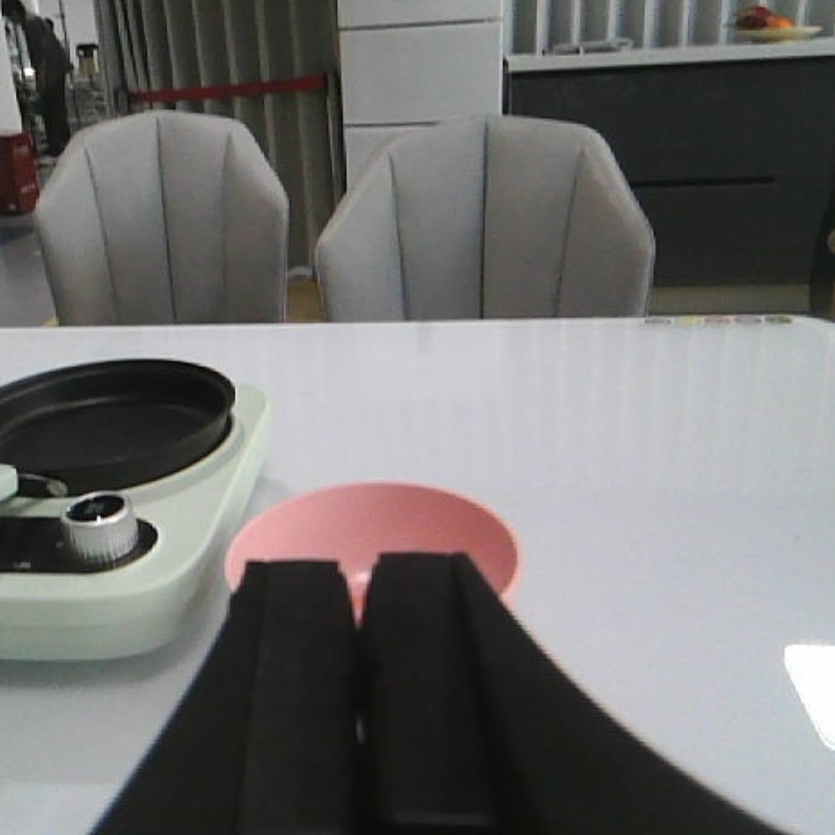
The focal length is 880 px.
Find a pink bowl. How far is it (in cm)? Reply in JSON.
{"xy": [349, 525], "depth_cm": 44.9}
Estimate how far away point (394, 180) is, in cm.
134.2
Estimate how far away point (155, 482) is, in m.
0.466
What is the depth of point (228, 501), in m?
0.454
